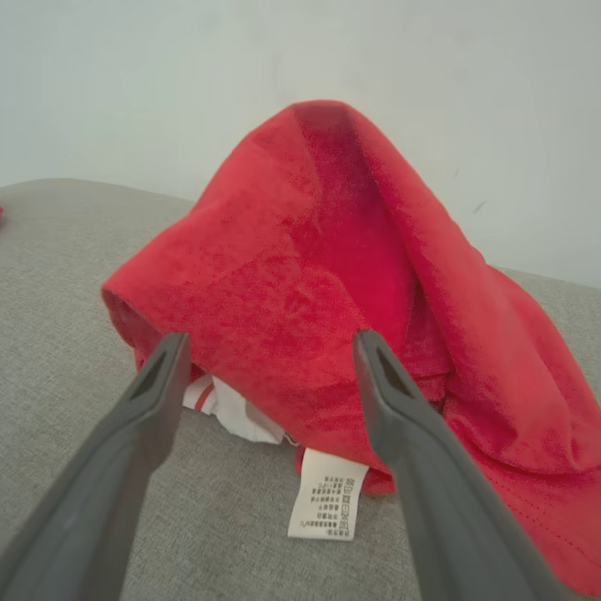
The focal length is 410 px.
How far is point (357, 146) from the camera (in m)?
0.16
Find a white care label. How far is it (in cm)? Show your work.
Position in the image: (326, 492)
Edge pixels: (319, 538), (336, 456)
Size in pixels = √((336 - 319)² + (538 - 456)²) = 84 px
True size ≈ 3.2 cm
Distance = focal length · true size / size in pixels = 410 · 3.2 / 84 = 15.6 cm
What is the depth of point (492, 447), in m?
0.16
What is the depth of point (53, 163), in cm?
75.7
